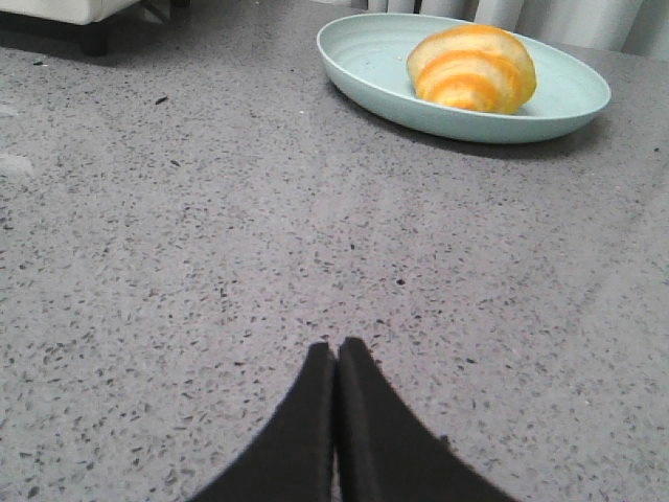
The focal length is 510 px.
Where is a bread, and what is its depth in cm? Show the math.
Location: (470, 67)
Opposite edges: (407, 58), (534, 74)
Size in pixels = sqrt((534 - 407)**2 + (74 - 58)**2) = 128 px
Actual size ~ 8.1 cm
Depth = focal length * actual size / size in pixels = 510 * 8.1 / 128 = 32.3 cm
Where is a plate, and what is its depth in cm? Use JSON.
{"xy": [366, 47], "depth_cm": 40.2}
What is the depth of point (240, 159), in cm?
26.3
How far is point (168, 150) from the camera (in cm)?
26.1
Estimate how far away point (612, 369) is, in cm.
18.2
